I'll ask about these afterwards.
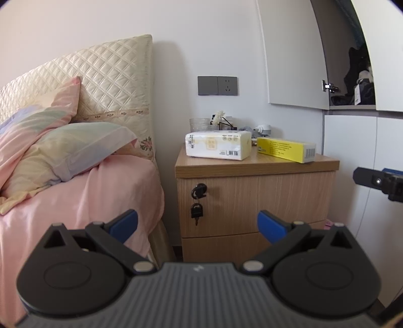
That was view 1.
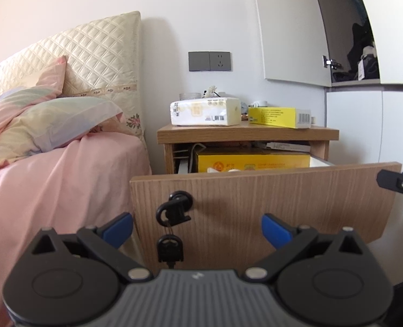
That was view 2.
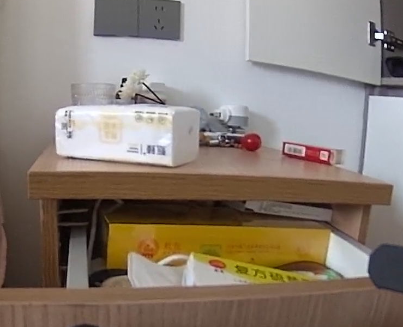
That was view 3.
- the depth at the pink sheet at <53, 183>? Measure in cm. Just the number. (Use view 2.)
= 20.4
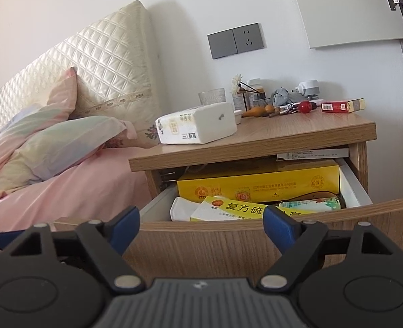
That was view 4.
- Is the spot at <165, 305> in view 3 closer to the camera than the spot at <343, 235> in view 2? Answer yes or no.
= no
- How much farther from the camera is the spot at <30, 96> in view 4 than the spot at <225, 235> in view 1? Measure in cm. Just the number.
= 52.0
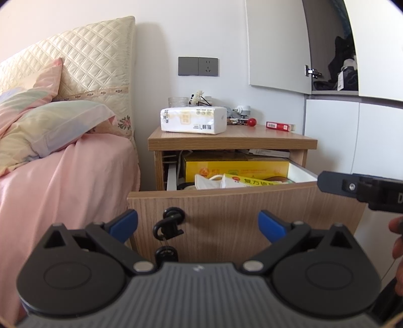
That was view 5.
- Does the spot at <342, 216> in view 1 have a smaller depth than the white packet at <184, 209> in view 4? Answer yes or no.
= no
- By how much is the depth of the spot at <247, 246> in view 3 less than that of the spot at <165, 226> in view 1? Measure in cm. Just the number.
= 42.0
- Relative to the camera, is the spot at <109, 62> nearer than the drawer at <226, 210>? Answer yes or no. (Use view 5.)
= no
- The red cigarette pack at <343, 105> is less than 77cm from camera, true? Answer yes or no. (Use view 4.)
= yes
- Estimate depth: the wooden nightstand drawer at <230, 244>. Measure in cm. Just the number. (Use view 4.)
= 18.4
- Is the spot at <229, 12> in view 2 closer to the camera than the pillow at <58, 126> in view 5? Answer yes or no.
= no
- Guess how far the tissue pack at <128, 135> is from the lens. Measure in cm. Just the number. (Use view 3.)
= 39.1
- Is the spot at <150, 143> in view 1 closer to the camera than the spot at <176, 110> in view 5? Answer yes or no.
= no
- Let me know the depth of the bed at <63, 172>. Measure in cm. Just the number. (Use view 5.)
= 24.3
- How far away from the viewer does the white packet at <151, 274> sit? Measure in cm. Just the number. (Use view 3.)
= 33.8
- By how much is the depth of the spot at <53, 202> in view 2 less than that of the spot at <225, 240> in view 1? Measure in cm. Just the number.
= 21.9
